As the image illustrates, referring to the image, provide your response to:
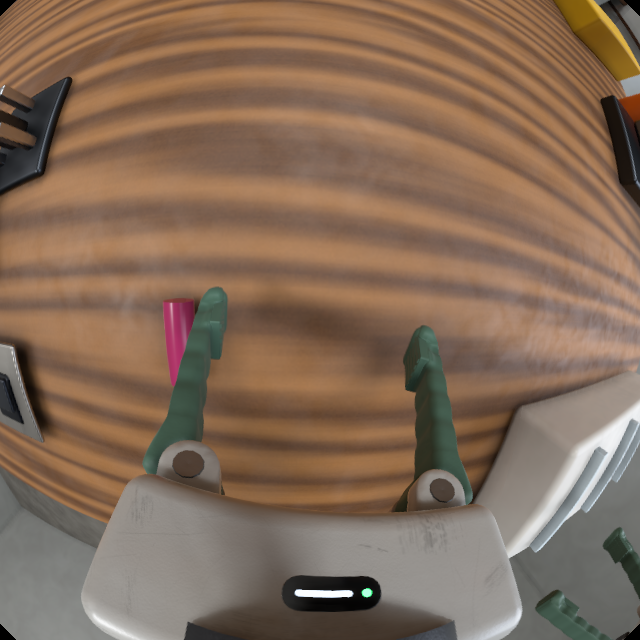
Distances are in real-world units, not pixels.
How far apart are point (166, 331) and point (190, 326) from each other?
2.0 cm

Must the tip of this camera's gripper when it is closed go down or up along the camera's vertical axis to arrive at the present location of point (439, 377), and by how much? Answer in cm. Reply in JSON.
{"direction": "down", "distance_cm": 2.6}

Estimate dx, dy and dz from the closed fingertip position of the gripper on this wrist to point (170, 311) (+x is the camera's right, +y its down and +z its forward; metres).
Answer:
(-0.113, -0.011, 0.002)

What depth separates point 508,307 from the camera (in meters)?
0.241

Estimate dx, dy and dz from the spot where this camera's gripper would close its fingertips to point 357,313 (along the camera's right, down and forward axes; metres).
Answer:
(0.031, -0.010, 0.045)

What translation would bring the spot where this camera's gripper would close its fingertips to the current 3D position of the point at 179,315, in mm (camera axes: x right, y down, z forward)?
(-106, -8, 4)

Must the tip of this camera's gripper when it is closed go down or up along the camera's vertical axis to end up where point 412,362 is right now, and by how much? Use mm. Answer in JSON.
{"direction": "down", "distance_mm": 22}

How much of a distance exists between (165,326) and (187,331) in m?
0.019

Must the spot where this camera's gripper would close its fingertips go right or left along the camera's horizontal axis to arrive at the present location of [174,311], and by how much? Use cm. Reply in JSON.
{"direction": "left", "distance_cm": 10.9}

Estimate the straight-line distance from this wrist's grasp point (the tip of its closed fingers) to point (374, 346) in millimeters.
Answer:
74

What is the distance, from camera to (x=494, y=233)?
221mm

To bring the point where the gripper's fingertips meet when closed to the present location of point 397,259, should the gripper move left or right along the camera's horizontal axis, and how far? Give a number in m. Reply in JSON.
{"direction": "right", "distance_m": 0.066}

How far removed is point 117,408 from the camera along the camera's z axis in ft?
0.705

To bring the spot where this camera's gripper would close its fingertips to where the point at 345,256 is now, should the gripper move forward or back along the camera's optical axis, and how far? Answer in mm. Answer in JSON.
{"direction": "forward", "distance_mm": 34}

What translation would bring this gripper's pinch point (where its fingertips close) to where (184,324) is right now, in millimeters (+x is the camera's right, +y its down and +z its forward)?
(-104, -1, 8)

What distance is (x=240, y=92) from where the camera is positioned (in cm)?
16.7

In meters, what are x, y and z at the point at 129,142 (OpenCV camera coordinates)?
(-0.177, -0.165, 0.162)

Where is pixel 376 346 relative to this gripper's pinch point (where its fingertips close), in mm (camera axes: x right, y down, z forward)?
(50, 19, 54)

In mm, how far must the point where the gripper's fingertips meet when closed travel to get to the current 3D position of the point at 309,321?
43

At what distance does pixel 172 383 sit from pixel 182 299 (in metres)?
0.070
